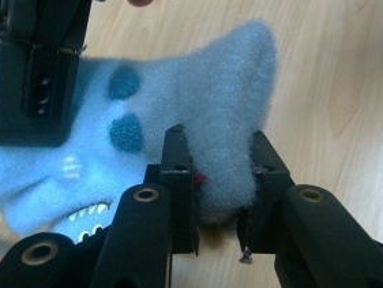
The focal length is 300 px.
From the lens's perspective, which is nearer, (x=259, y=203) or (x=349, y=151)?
(x=259, y=203)

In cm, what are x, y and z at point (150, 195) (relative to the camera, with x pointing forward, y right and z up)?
(7.0, -1.0, -1.2)

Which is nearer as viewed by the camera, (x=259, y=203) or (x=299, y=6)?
(x=259, y=203)

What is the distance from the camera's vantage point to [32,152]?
0.382 feet

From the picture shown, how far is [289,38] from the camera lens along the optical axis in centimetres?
28.0

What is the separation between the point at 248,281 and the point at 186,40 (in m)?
0.242

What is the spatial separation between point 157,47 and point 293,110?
16.9cm

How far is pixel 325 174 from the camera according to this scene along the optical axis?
225 millimetres

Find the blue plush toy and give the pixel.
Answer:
(168, 112)

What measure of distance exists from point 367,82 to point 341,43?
1.78 inches

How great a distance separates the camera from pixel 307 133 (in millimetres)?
240

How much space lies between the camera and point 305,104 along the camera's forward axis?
250mm

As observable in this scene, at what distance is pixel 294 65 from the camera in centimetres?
26.8

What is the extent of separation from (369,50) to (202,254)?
21.7 centimetres

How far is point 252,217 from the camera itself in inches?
3.06

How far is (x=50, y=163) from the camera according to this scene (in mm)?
120

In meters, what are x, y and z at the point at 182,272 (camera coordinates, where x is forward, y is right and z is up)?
(0.230, -0.008, -0.099)

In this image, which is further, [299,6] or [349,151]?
[299,6]
